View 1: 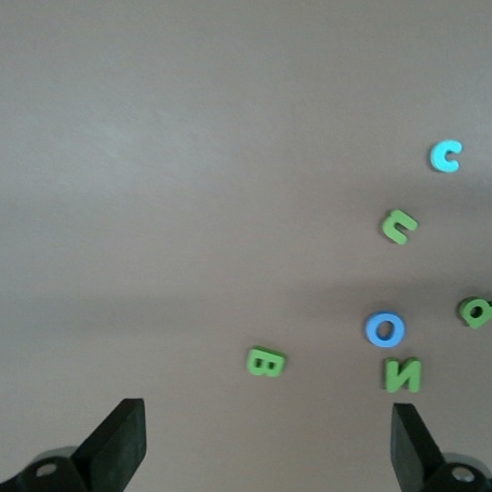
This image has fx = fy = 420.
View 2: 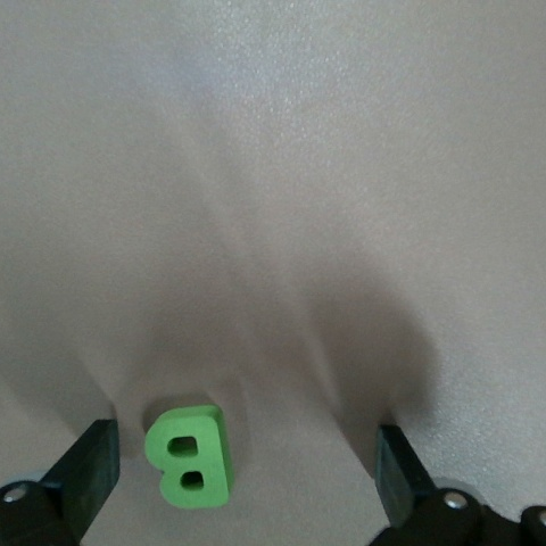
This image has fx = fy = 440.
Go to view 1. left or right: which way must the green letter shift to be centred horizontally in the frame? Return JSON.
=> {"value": "left"}
